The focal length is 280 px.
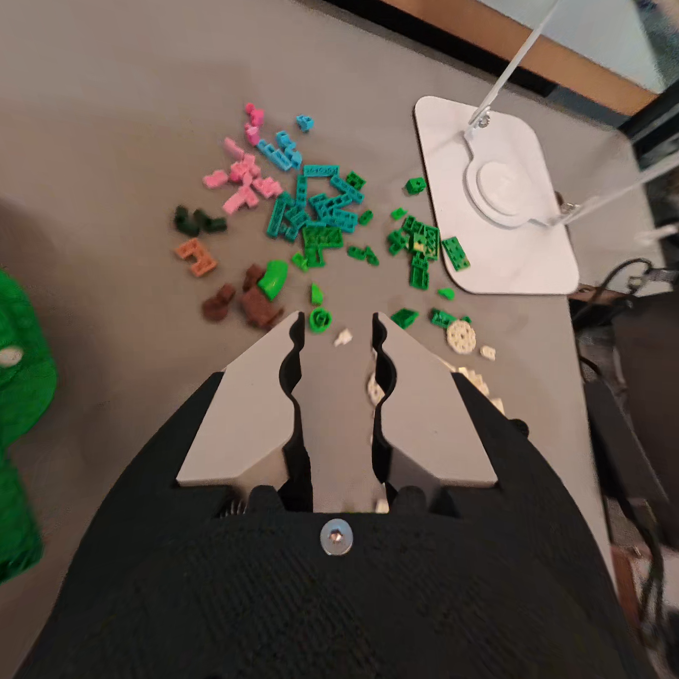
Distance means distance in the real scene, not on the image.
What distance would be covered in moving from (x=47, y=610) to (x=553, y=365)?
38.7cm

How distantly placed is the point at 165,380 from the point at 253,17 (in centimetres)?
34.3

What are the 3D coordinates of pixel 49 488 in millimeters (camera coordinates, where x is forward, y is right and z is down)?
(151, -154, 79)

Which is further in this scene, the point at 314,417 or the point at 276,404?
the point at 314,417

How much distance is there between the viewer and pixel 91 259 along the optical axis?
0.183m

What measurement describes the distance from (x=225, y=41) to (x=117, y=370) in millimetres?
296

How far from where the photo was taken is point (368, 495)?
196mm

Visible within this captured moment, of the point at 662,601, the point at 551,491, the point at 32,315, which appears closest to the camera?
the point at 551,491

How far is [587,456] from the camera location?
0.255m

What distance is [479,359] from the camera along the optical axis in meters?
0.249

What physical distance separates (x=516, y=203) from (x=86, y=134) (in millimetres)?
376

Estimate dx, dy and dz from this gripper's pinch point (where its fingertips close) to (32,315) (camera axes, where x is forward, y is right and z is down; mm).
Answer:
(1, -166, 1)

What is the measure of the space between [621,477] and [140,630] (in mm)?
339

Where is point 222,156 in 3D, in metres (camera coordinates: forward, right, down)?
(0.226, -0.093, -0.145)

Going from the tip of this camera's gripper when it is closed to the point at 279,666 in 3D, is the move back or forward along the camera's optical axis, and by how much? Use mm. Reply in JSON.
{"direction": "back", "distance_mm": 116}

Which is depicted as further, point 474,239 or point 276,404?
point 474,239

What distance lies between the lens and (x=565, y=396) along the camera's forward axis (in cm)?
26.6

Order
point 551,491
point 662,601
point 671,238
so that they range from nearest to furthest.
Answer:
point 551,491
point 662,601
point 671,238

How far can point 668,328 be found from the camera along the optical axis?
307mm

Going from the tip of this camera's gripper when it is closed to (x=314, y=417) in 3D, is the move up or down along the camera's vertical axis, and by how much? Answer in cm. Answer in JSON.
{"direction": "down", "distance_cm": 6.8}

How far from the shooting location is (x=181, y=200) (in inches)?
8.20

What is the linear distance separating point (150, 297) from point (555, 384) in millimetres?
341

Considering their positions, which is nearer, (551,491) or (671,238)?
(551,491)

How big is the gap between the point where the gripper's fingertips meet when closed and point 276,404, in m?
0.080

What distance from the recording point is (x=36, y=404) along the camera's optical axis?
0.129m

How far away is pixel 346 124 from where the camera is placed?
27.0 cm

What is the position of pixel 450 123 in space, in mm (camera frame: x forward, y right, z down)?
(307, 119, -233)
